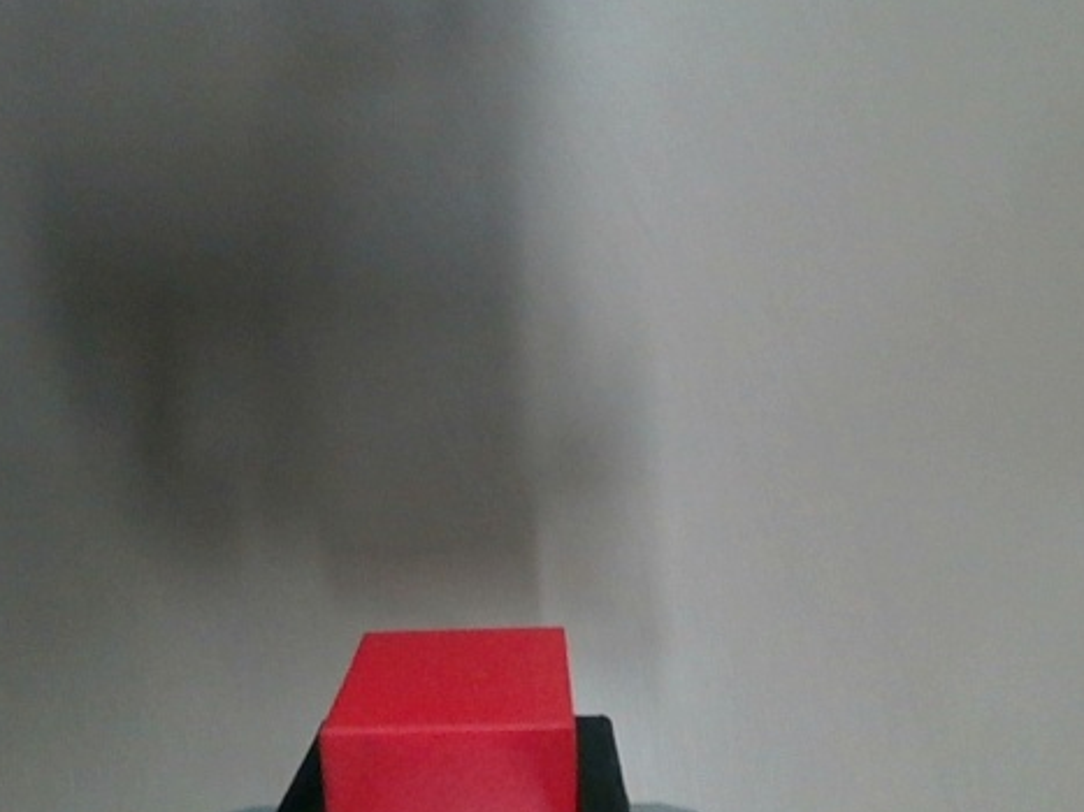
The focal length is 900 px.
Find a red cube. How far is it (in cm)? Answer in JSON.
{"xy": [451, 729], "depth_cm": 12.1}
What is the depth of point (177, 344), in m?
0.217
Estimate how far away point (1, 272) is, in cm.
21.6
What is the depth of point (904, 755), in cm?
22.6
